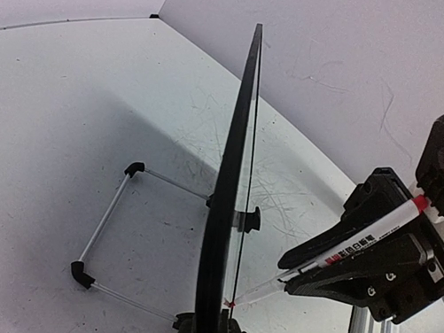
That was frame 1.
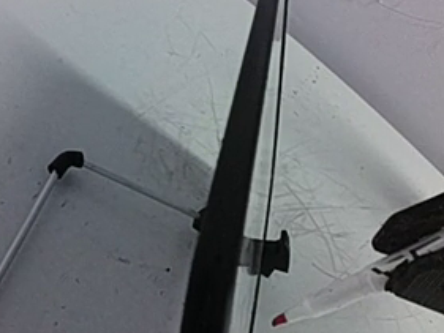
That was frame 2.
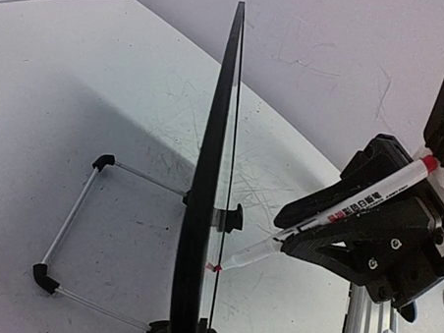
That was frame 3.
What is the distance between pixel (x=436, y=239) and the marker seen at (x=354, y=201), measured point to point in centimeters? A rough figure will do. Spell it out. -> six centimetres
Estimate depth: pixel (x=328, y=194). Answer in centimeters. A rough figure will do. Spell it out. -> eighteen centimetres
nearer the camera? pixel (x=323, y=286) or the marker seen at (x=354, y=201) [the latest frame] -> the marker seen at (x=354, y=201)
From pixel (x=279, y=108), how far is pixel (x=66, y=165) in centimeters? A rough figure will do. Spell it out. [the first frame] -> fifty-three centimetres
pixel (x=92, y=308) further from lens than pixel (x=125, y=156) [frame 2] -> no
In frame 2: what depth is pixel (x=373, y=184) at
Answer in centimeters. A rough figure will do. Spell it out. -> fifty-six centimetres
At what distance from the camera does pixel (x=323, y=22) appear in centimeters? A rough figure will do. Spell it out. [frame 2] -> sixty-nine centimetres
